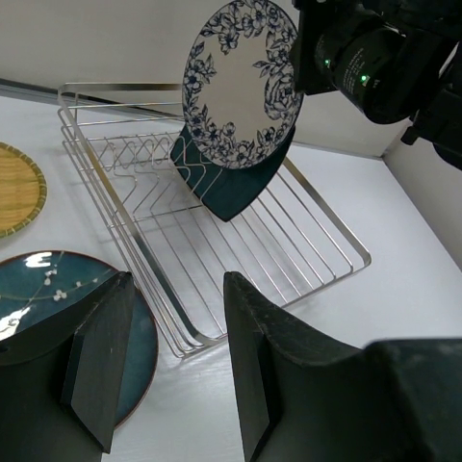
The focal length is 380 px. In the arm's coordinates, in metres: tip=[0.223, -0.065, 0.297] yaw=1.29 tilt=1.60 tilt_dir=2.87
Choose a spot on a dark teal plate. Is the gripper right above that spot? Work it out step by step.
Dark teal plate: at (27, 288)
Where the gripper would land: (81, 440)
Offset right in the image ≈ -0.088 m
Offset up in the image ≈ 0.144 m
Image right, in the arm's axes = (cos(yaw), sin(yaw)) = (cos(1.29), sin(1.29)) = (0.277, 0.961)
Image up, in the arm's axes = (-sin(yaw), cos(yaw)) = (-0.961, 0.277)
Move = offset right × image right + offset up × image up = -0.088 × (0.277, 0.961) + 0.144 × (-0.961, 0.277) = (-0.163, -0.045) m
Goal = tip + move = (0.223, -0.065) + (-0.163, -0.045) = (0.060, -0.110) m
Distance to move = √((-0.163)² + (-0.045)²) = 0.169 m
Lined up (within 0.02 m)? 0.169 ≥ 0.02, so no
